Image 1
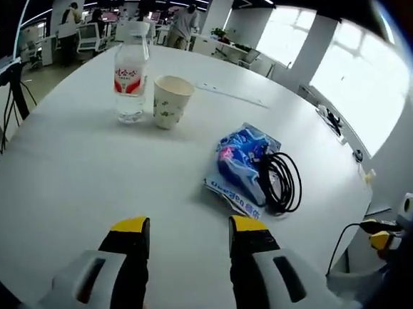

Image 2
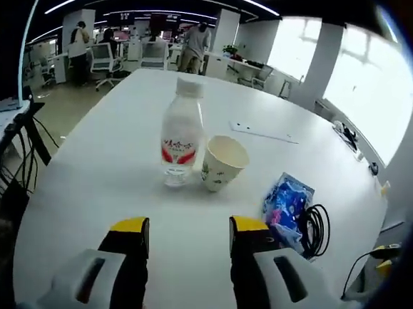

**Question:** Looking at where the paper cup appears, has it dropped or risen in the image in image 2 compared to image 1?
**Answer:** dropped

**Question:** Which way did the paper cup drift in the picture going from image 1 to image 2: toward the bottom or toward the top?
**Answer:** toward the bottom

